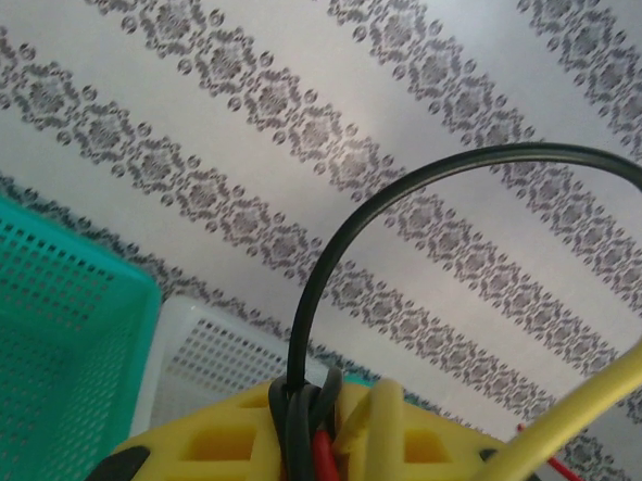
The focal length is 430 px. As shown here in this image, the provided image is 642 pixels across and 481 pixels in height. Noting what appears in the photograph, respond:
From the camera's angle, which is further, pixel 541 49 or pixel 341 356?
pixel 341 356

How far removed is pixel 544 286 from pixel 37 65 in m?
0.701

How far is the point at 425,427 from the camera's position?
7.2cm

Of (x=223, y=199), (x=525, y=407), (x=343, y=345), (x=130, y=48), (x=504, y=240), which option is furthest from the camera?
(x=525, y=407)

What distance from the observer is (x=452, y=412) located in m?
0.758

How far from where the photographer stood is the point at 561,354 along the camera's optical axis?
2.396ft

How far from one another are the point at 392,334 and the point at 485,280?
15.7 centimetres

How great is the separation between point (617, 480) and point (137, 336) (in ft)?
2.566

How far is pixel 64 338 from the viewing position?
1.463 feet

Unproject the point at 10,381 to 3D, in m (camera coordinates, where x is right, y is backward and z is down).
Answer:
(-0.286, -0.380, 0.130)

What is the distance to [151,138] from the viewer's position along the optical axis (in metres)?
0.451

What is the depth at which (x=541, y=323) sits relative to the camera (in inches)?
27.07

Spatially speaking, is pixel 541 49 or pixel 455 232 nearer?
pixel 541 49

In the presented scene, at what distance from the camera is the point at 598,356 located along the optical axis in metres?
0.748

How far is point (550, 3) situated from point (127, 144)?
475 millimetres

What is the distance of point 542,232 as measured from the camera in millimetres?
603

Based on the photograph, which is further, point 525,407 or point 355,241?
point 525,407

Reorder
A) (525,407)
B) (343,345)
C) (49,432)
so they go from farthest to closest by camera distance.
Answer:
(525,407) > (343,345) > (49,432)

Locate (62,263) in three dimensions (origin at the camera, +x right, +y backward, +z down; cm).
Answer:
(-26.9, -43.4, 2.4)

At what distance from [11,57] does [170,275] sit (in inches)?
10.83

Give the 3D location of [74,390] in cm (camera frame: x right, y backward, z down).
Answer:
(-23.9, -40.2, 14.5)

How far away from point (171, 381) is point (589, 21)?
627mm

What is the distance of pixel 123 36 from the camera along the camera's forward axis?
0.402 metres
